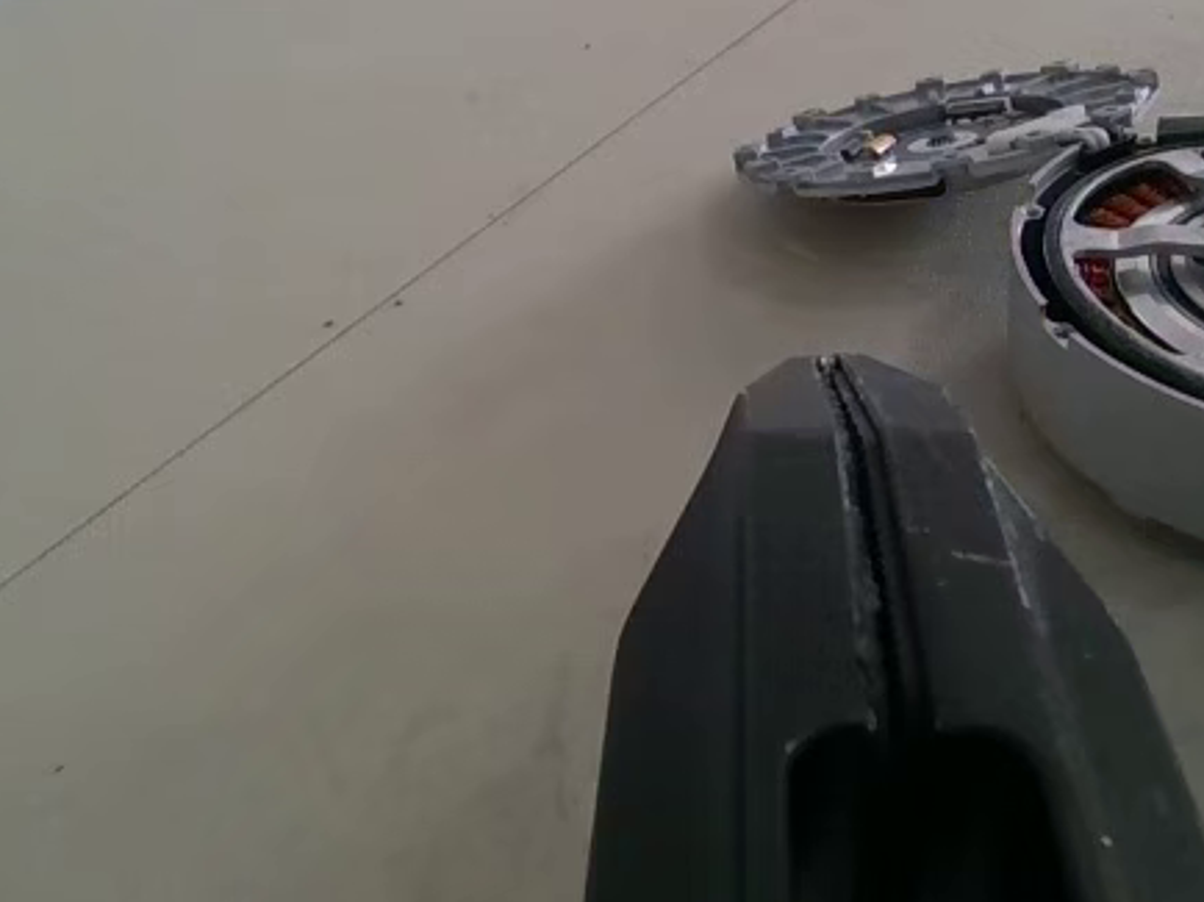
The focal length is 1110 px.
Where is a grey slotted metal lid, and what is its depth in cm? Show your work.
Position in the image: (986, 129)
Endpoints: (743, 171), (1152, 97)
Apparent size = √((1152 − 743)² + (171 − 97)²) = 416 px
Actual size ≈ 8.5 cm
Depth = focal length × actual size / apparent size = 1110 × 8.5 / 416 = 22.7 cm
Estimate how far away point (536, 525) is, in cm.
18.1
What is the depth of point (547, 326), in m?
0.23
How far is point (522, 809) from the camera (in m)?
0.14
